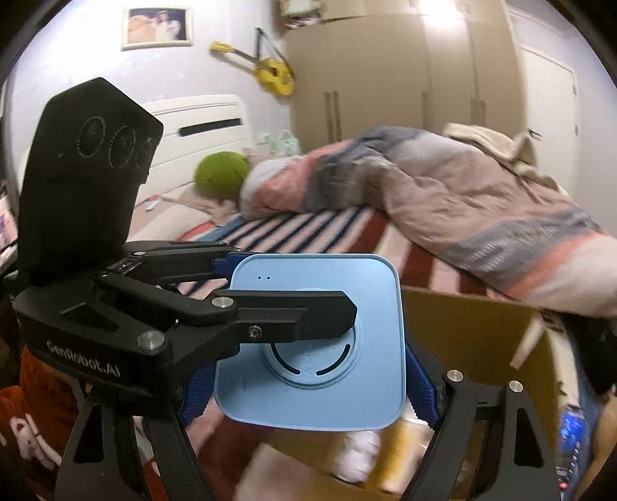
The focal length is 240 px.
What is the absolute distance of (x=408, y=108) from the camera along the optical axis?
1.506 m

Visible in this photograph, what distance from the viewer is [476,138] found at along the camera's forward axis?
581 mm

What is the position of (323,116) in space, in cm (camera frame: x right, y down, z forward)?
(14.6, -134.1, 188.5)

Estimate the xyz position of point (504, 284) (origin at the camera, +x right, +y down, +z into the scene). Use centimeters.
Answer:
(40.5, 4.6, 36.2)

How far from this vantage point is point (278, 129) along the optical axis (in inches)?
74.74

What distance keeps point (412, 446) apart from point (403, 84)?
84.69 inches

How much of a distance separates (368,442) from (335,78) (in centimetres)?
231.2

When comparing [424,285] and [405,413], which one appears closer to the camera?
[405,413]

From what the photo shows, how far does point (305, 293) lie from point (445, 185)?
2.280 ft

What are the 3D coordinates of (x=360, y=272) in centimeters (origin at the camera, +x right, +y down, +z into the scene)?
(2.4, 0.4, 10.5)

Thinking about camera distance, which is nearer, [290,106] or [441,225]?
[441,225]

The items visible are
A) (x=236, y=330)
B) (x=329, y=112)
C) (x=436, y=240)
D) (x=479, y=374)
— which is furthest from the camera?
(x=329, y=112)

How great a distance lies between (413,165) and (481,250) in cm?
38.3

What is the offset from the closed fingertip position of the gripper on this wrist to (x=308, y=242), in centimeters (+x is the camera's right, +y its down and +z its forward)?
(0.1, -9.1, 53.2)

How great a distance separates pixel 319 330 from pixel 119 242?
0.360ft

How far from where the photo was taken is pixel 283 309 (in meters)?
0.076

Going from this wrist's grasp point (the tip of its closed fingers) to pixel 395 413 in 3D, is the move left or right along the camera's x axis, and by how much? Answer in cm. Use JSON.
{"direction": "right", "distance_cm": 3.3}

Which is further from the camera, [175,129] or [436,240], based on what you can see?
[175,129]

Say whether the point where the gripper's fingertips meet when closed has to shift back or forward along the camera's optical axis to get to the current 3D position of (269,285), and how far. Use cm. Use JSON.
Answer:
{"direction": "back", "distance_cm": 2.3}

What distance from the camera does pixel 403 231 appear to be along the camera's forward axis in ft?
2.126

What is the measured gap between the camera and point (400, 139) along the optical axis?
2.207 feet

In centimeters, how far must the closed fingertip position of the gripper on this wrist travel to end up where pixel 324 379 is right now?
4.7

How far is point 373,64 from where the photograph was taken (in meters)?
1.400

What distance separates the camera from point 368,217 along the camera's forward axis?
774mm

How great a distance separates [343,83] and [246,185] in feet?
5.343

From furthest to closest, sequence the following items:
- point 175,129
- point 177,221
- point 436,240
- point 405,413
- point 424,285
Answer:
1. point 175,129
2. point 177,221
3. point 436,240
4. point 424,285
5. point 405,413

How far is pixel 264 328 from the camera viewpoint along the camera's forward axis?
0.222 feet
